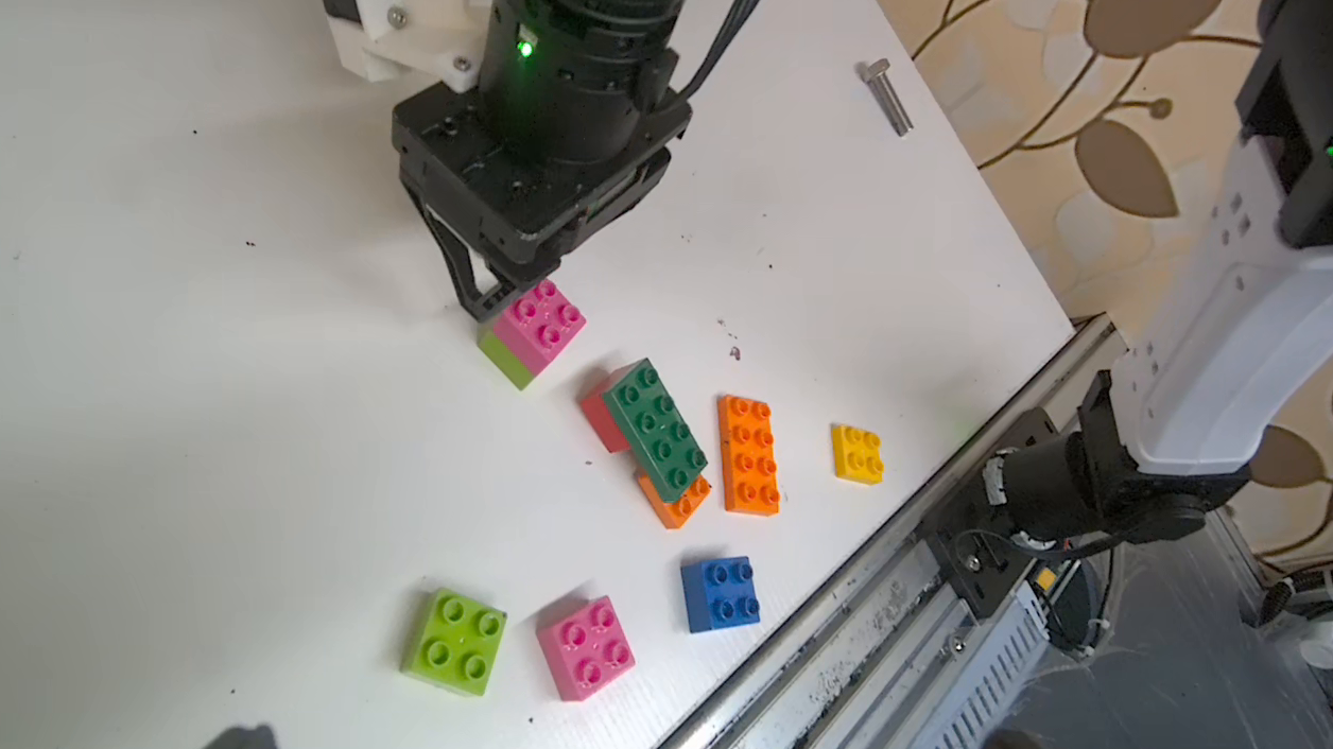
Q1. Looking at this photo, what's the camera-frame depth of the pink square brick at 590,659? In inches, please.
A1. It's 12.3 inches away.

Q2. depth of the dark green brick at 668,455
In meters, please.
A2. It's roughly 0.362 meters from the lens.

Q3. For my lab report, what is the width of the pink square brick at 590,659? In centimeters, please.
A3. It measures about 3.5 centimeters.

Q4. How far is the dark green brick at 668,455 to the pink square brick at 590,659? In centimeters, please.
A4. Around 10.0 centimeters, point to point.

